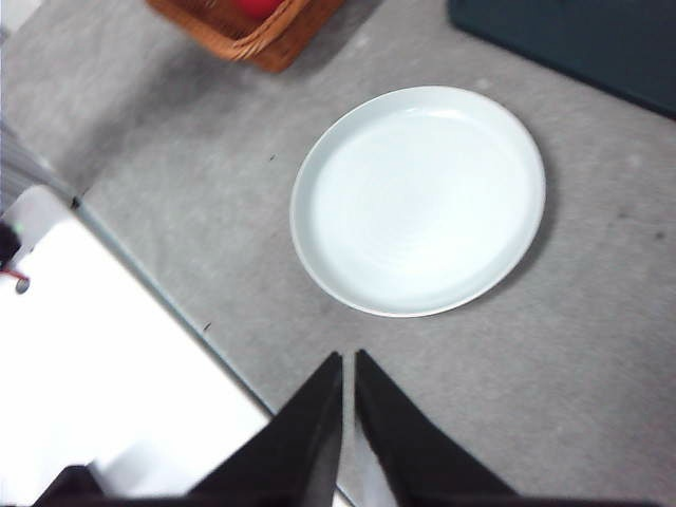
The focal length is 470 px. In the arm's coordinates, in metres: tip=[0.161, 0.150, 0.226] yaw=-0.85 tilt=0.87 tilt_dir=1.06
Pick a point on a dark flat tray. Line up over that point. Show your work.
Dark flat tray: at (571, 48)
Where the gripper would land: (464, 431)
Offset right in the image ≈ 0.107 m
Offset up in the image ≈ 0.266 m
Image right, in the arm's axes = (cos(yaw), sin(yaw)) = (cos(-0.85), sin(-0.85)) = (0.660, -0.751)
Image up, in the arm's axes = (-sin(yaw), cos(yaw)) = (0.751, 0.660)
Move = offset right · image right + offset up · image up = 0.107 · (0.660, -0.751) + 0.266 · (0.751, 0.660) = (0.270, 0.095) m
Target = tip + move = (0.161, 0.150) + (0.270, 0.095) = (0.431, 0.245) m
Distance to move = √(0.270² + 0.095²) = 0.286 m
Lined up to begin with (within 0.02 m)? 0.286 ≥ 0.02, so no
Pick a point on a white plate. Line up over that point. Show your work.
White plate: at (418, 198)
Where the gripper would land: (464, 431)
Offset right in the image ≈ -0.016 m
Offset up in the image ≈ 0.164 m
Image right, in the arm's axes = (cos(yaw), sin(yaw)) = (cos(-0.85), sin(-0.85)) = (0.660, -0.751)
Image up, in the arm's axes = (-sin(yaw), cos(yaw)) = (0.751, 0.660)
Move = offset right · image right + offset up · image up = -0.016 · (0.660, -0.751) + 0.164 · (0.751, 0.660) = (0.113, 0.120) m
Target = tip + move = (0.161, 0.150) + (0.113, 0.120) = (0.274, 0.270) m
Distance to move = √(0.113² + 0.120²) = 0.165 m
Lined up to begin with (within 0.02 m)? 0.165 ≥ 0.02, so no
